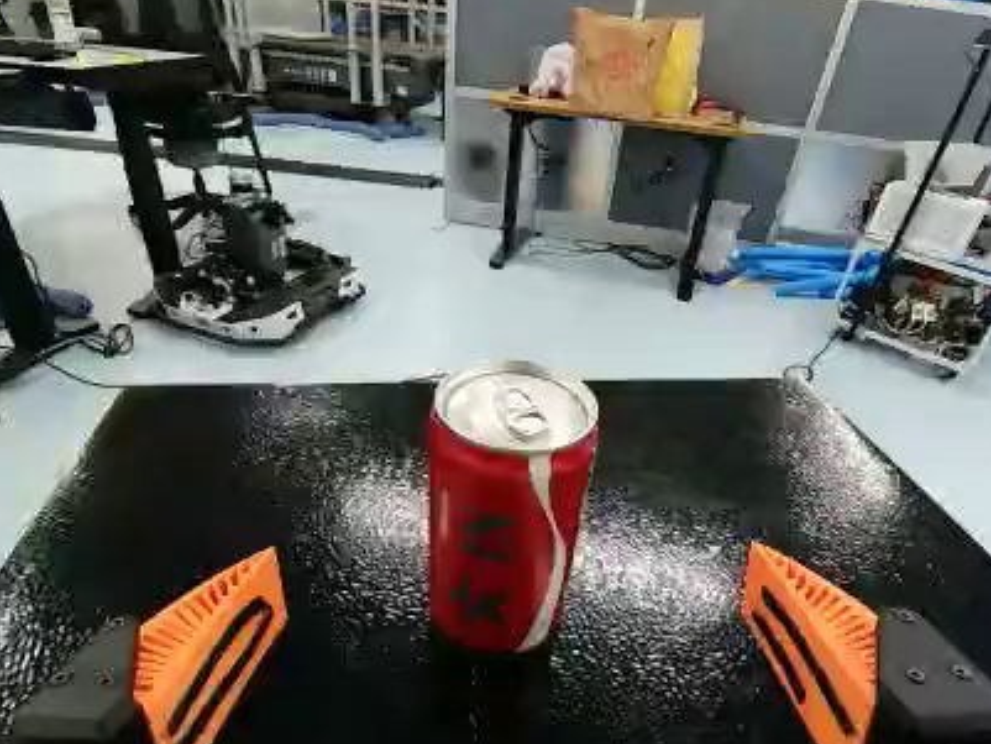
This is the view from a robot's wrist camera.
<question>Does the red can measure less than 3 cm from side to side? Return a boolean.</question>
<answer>false</answer>
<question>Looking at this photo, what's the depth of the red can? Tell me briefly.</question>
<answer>Approximately 19.4 cm.</answer>
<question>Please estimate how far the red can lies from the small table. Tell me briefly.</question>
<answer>approx 231.0 cm</answer>
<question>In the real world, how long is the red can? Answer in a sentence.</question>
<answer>I'd say 11.1 cm.</answer>
